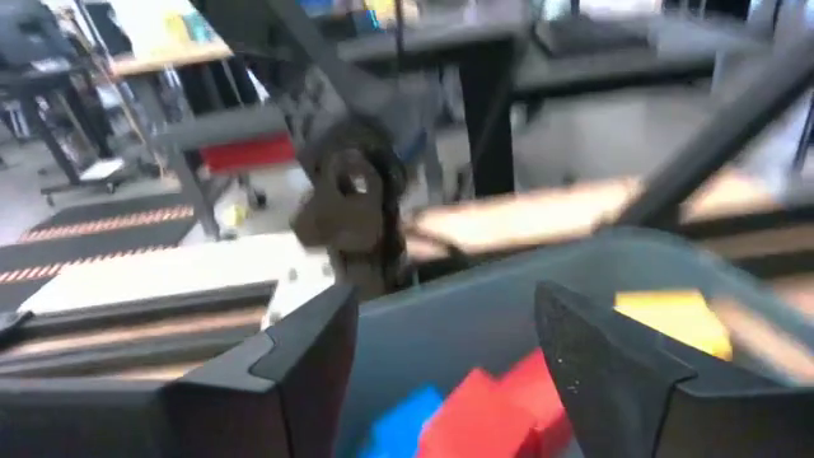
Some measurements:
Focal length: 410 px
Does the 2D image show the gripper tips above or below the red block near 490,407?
above
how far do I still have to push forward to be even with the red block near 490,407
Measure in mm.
roughly 39 mm
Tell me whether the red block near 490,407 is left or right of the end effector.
right
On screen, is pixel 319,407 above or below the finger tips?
below
